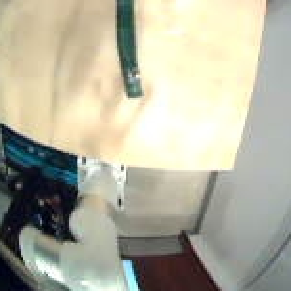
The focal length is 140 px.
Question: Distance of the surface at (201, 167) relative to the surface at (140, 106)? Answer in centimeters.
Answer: Roughly 24.3 centimeters.

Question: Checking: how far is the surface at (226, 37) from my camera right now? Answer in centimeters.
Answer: Roughly 26.4 centimeters.

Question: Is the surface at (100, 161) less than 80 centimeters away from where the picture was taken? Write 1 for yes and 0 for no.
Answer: 1

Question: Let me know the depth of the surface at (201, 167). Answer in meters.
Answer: Roughly 0.407 meters.

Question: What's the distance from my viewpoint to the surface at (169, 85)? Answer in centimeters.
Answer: Roughly 31.4 centimeters.

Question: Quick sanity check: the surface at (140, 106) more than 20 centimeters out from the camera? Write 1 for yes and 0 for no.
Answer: 1

